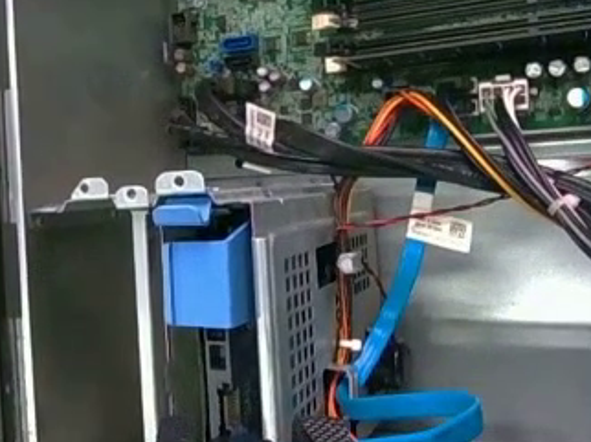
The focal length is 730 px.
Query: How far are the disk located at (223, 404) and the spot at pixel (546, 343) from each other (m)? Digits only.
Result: 0.177
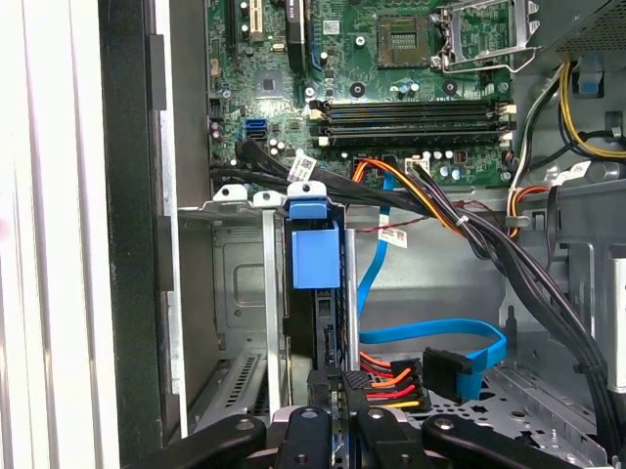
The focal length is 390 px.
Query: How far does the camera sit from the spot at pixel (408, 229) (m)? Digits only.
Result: 0.337
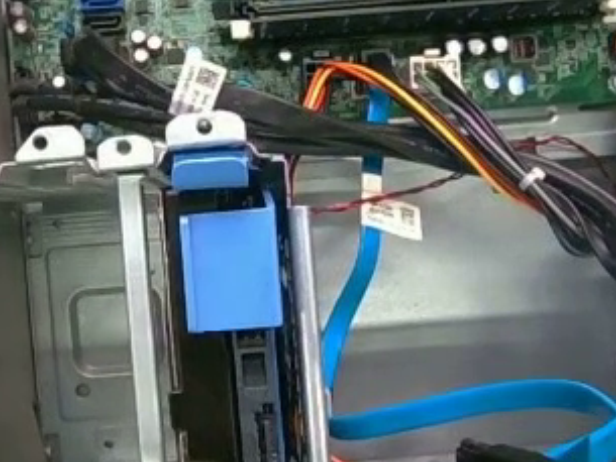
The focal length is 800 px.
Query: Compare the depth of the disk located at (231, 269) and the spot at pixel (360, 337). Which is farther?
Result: spot at pixel (360, 337)
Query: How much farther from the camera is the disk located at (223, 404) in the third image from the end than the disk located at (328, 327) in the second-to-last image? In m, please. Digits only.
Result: 0.047
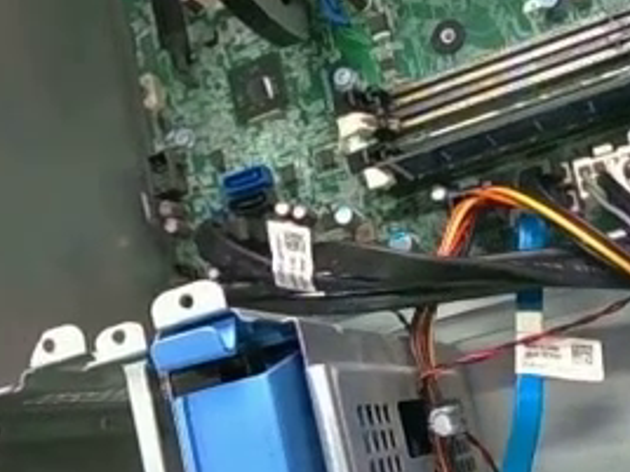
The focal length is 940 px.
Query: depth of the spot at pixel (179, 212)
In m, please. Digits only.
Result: 0.358
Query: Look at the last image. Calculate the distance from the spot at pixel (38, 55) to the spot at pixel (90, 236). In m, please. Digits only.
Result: 0.060
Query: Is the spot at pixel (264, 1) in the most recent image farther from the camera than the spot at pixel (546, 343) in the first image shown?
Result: nope
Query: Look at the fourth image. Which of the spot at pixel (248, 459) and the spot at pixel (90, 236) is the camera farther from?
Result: spot at pixel (90, 236)
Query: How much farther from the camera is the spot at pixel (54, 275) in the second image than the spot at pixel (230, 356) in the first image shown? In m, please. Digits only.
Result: 0.109
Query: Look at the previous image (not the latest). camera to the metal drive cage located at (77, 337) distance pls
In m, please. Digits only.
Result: 0.322
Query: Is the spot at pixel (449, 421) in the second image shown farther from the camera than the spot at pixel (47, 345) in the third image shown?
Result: nope
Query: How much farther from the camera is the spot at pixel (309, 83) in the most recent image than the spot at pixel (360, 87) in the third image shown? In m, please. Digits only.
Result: 0.050
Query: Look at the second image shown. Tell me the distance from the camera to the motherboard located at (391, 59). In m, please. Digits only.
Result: 0.313
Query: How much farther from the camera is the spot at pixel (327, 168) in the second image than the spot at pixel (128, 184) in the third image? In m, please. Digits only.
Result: 0.136
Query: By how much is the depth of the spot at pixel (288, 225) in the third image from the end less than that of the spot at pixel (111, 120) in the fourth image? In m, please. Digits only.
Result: 0.170
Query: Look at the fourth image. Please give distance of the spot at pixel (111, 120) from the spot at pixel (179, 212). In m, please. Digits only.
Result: 0.041
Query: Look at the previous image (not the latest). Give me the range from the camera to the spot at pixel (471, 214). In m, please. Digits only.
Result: 0.347
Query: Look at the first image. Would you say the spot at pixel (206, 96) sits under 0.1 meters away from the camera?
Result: nope
